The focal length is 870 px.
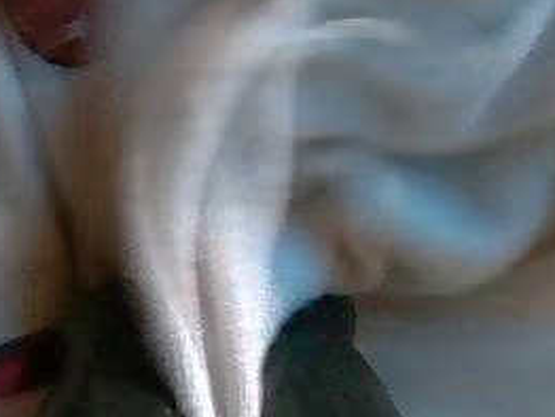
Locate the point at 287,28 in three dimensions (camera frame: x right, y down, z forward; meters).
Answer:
(0.001, -0.015, 0.072)

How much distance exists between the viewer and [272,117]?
0.071 meters

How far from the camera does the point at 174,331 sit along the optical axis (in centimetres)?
6.6

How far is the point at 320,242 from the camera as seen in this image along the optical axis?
0.079m

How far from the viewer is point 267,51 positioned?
71mm

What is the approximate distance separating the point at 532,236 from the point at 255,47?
3.6cm

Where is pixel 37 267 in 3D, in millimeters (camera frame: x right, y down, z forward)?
(-29, 7, 99)

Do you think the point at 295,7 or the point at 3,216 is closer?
the point at 295,7

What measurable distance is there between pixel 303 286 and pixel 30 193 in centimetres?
4.0

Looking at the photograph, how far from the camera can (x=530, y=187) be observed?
85 mm

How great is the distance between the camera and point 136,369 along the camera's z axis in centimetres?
6.7

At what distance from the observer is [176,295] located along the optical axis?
0.067m

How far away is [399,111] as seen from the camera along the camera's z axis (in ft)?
0.252

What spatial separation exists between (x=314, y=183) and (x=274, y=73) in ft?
0.037

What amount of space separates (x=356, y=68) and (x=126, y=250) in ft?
0.080

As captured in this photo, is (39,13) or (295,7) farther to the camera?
(39,13)

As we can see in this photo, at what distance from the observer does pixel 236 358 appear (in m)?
0.067

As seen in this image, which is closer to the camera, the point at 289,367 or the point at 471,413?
the point at 289,367

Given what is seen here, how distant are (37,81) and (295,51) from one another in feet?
0.134

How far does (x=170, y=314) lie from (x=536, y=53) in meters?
0.038

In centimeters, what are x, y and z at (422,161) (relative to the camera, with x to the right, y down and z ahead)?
(1.3, -0.4, 8.1)
